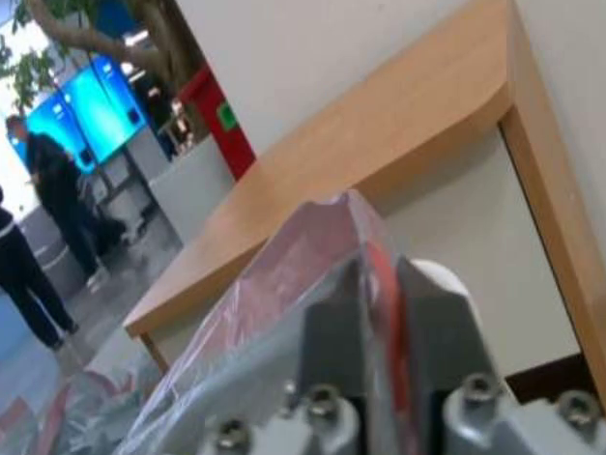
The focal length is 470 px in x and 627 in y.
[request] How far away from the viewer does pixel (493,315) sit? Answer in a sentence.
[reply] It's roughly 34.9 cm from the lens.
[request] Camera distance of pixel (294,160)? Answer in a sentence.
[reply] It's 55.2 cm away.
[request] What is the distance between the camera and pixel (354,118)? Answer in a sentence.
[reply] I'd say 50.8 cm.
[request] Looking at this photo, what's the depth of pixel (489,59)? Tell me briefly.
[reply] Looks like 33.8 cm.
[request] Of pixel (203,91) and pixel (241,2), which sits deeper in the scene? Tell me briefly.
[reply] Pixel (203,91).
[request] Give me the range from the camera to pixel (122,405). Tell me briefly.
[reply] Close to 97.8 cm.
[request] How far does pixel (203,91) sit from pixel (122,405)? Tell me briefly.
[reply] ~50.0 cm
